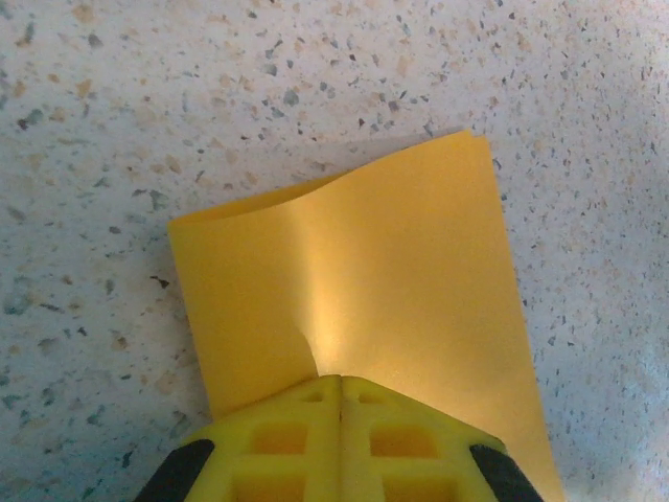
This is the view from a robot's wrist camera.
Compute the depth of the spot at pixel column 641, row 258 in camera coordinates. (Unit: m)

0.176 metres.

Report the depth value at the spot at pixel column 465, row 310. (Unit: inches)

4.5 inches.

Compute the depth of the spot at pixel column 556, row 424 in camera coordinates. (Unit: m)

0.142 metres.

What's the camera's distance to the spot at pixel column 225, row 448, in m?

0.063 metres.

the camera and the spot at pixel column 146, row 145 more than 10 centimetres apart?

Nope.

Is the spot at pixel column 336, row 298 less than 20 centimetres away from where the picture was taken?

Yep.

